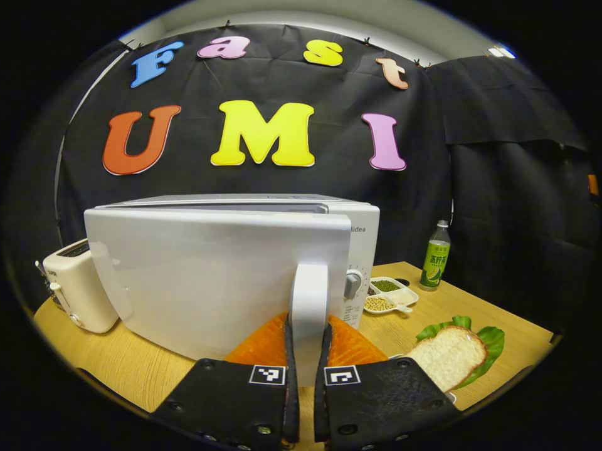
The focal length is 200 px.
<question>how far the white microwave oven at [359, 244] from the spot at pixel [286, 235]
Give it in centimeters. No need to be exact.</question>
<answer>14</answer>
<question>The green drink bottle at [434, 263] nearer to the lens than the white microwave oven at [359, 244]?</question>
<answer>Nope.</answer>
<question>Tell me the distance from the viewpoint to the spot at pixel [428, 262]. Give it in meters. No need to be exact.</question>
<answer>0.42</answer>
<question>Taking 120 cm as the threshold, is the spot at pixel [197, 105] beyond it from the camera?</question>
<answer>Nope.</answer>
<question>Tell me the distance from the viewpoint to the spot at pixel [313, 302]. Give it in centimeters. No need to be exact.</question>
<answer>10</answer>
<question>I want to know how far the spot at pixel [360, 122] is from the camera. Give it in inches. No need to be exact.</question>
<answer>26</answer>
